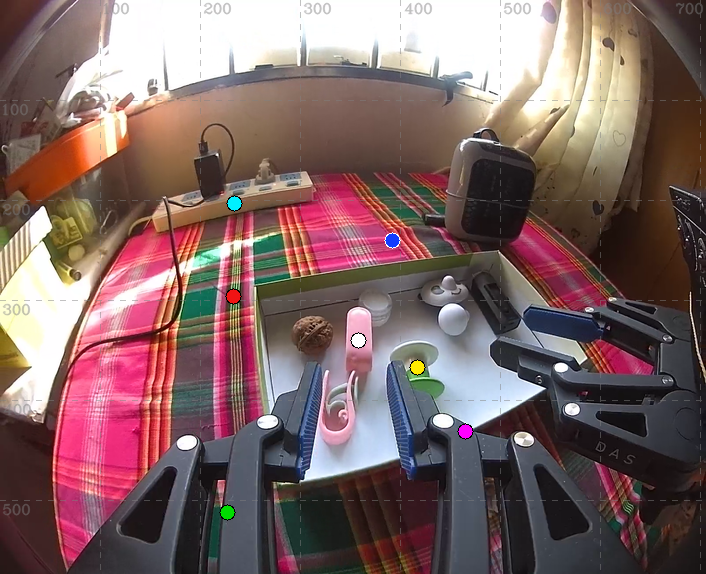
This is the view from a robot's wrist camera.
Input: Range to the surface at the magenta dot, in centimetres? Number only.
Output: 7.1
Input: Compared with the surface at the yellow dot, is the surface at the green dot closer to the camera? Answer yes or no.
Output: Yes
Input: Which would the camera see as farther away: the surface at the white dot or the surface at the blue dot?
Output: surface at the blue dot
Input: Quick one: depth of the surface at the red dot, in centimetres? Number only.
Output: 23.7
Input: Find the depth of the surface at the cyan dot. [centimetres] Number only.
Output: 34.5
